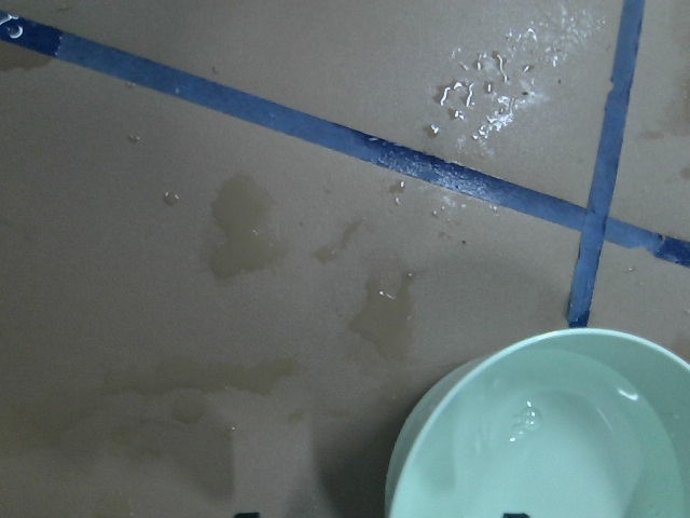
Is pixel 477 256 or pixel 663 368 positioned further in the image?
pixel 477 256

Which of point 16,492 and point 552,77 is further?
point 552,77

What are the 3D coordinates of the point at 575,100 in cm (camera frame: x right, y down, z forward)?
(9.2, -6.5, 20.1)

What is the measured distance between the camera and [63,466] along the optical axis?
0.508ft

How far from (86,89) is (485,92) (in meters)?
0.144

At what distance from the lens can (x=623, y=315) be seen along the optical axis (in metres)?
0.196

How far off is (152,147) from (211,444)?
0.101 metres

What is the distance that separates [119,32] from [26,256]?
8.1 centimetres

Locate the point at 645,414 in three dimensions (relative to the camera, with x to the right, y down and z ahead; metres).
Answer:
(0.103, 0.052, 0.171)

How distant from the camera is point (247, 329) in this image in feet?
0.555

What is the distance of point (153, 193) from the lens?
16.8cm

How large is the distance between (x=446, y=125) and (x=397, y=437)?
11.5 cm

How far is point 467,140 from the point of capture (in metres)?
0.191

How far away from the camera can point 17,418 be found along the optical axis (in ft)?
0.505

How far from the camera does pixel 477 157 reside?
191 millimetres

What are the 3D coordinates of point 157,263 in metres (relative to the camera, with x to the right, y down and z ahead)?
(-0.062, 0.001, 0.166)

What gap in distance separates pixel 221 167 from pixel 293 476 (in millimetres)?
107

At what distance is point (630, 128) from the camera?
20.5cm

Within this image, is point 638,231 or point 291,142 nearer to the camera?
point 291,142

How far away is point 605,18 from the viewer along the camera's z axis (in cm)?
20.8

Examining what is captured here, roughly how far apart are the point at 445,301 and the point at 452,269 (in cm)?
1.2
